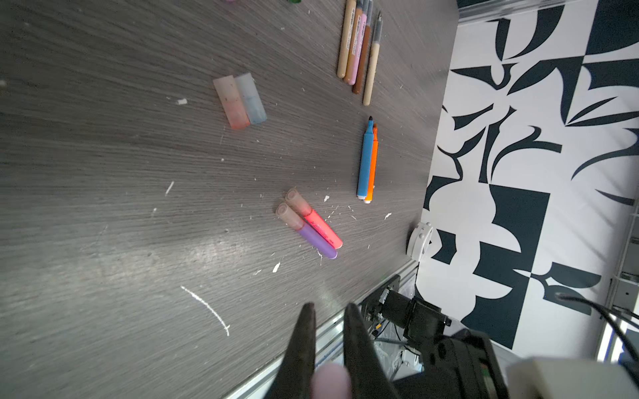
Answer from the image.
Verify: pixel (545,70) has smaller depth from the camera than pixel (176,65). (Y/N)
N.
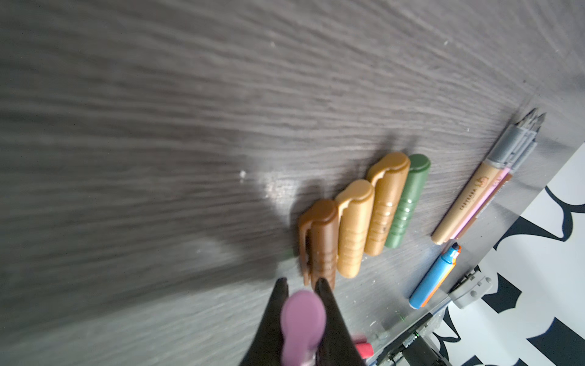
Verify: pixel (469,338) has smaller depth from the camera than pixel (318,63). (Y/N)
N.
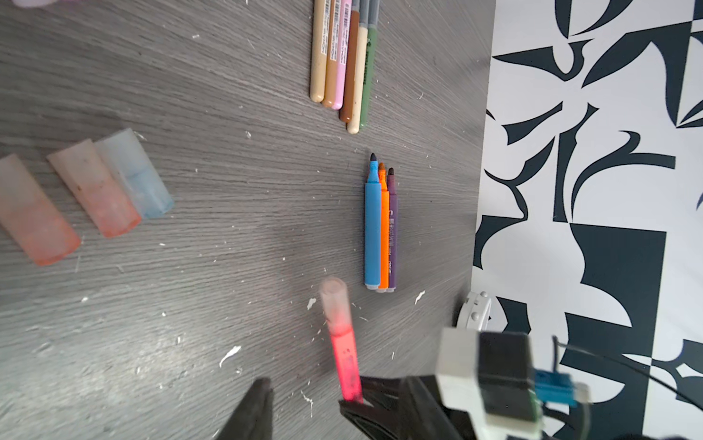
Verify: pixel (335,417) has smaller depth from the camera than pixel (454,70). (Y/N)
Y.
